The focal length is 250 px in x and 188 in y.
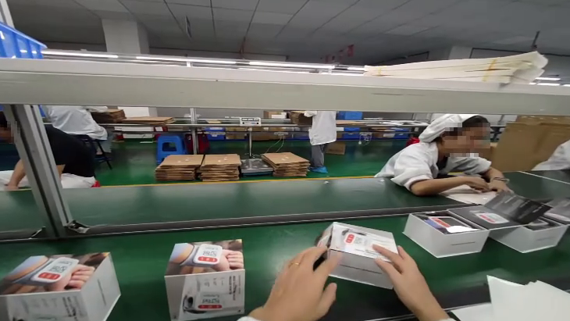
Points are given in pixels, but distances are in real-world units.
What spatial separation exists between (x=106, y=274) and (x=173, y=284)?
0.442 ft

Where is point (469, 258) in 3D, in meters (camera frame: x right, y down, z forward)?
(0.479, 0.338, 0.682)

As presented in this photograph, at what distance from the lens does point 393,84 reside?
34.1 cm

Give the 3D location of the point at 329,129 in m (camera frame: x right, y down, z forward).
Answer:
(0.574, -0.557, 3.257)

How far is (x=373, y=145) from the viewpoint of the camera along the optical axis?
7729 mm

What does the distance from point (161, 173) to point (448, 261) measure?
9.577 feet

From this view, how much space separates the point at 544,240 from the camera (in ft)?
2.310

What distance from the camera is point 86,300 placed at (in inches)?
13.89

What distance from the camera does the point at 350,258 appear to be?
1.739 feet

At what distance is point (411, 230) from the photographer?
70.5 centimetres

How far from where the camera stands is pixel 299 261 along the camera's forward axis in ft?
1.349

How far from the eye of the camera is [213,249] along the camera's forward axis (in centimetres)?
43.3

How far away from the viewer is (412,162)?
1.113m

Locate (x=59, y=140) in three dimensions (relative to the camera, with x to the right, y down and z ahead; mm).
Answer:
(-1600, -190, 1646)
